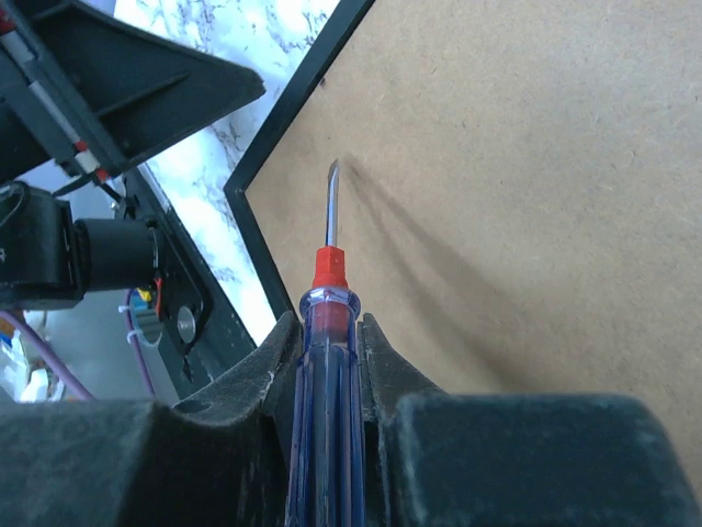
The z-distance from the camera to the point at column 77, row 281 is three hundred twenty-eight millimetres.
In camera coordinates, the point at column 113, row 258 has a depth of three hundred forty-seven millimetres.
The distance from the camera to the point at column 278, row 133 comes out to two hundred forty-four millimetres.
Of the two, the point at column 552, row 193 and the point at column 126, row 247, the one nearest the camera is the point at column 552, row 193.
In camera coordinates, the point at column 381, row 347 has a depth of one hundred ten millimetres.
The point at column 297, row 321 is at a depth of one hundred thirty-five millimetres.
